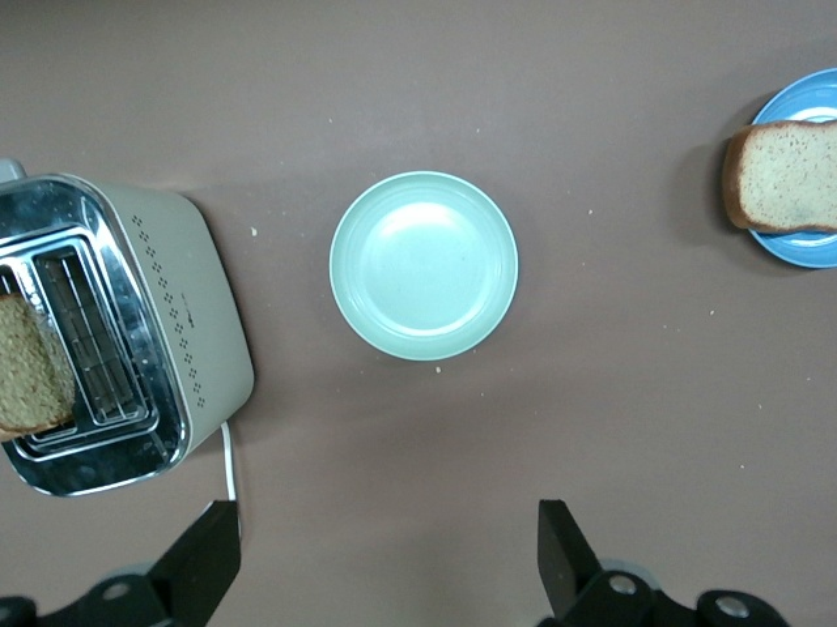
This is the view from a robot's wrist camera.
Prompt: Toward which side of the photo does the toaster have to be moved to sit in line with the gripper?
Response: right

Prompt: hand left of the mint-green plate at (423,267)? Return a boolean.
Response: true

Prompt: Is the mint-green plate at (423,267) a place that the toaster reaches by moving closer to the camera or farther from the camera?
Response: farther

